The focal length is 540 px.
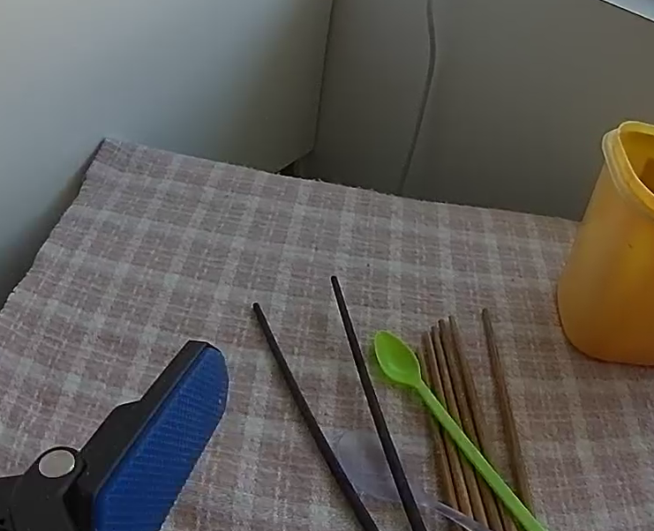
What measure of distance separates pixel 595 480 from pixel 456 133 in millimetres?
322

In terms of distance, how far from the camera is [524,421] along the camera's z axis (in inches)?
9.49

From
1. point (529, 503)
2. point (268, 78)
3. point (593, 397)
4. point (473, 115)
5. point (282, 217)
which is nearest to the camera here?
point (529, 503)

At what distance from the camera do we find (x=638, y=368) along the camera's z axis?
0.263 meters

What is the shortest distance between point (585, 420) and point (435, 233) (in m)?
0.150

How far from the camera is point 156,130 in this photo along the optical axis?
0.461m

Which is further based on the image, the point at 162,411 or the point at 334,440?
the point at 334,440

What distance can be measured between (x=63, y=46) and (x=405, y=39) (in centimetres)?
28.5

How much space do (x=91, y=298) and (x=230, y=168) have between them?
0.139 metres

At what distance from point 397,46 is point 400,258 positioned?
0.224m

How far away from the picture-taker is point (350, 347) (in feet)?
0.881

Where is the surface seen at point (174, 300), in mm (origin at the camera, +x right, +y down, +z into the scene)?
(-81, 19, 280)

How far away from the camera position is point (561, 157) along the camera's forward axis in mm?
403

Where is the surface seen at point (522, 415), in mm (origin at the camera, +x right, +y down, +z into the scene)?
(90, 75, 244)

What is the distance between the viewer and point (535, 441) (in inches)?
9.16

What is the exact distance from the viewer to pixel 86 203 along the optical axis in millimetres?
325

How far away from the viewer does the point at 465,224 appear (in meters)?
0.346

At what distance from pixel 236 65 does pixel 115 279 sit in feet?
0.960

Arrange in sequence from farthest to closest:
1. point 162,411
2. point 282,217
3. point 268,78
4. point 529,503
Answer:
1. point 268,78
2. point 282,217
3. point 529,503
4. point 162,411

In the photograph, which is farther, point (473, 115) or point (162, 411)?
point (473, 115)

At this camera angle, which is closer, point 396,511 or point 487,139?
point 396,511

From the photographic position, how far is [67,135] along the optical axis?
388mm

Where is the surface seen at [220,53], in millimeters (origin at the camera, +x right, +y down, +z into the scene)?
(-106, -192, 475)
